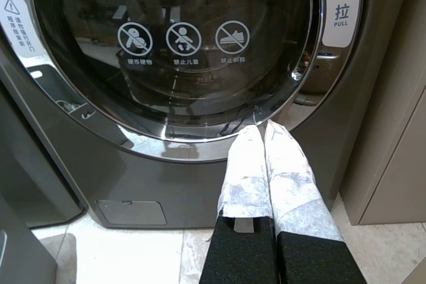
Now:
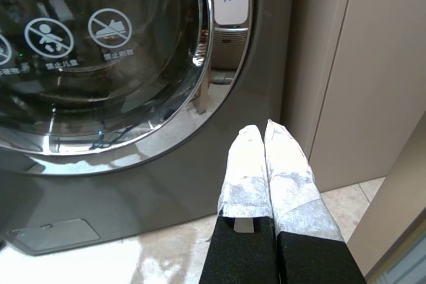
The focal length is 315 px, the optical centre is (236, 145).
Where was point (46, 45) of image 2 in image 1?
[179, 44]
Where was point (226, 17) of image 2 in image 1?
[332, 40]
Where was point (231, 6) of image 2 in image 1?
[339, 30]
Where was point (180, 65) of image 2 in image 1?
[276, 79]
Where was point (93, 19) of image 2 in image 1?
[221, 28]
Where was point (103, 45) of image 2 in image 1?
[222, 50]
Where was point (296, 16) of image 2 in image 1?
[390, 49]
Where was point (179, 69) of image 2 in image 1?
[275, 82]
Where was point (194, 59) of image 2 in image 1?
[293, 74]
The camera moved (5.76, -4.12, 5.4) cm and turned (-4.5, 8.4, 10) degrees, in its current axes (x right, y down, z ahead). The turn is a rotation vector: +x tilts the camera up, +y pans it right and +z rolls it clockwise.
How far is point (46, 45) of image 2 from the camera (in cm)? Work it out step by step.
Match in image 1: (179, 44)
Lens distortion: small
Corrected for the turn = (179, 44) rotated by (4.5, -8.4, -10) degrees = (107, 28)
Disparity in x = 107 - 46 = 61 px
Pixels from centre = 107 - 236 = -129 px
Depth = (focal length * move right - pixels from centre * move ahead) / disparity = (315 * 5.76 - (-129) * 5.4) / 61 = (1814.4 - (-696.6)) / 61 = 2511 / 61 = 41.2 cm
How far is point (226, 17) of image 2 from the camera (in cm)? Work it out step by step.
Match in image 1: (332, 40)
Lens distortion: small
Corrected for the turn = (332, 40) rotated by (4.5, -8.4, -10) degrees = (264, 4)
Disparity in x = 264 - 226 = 38 px
Pixels from centre = 264 - 236 = 28 px
Depth = (focal length * move right - pixels from centre * move ahead) / disparity = (315 * 5.76 - 28 * 5.4) / 38 = (1814.4 - 151.2) / 38 = 1663.2 / 38 = 43.8 cm
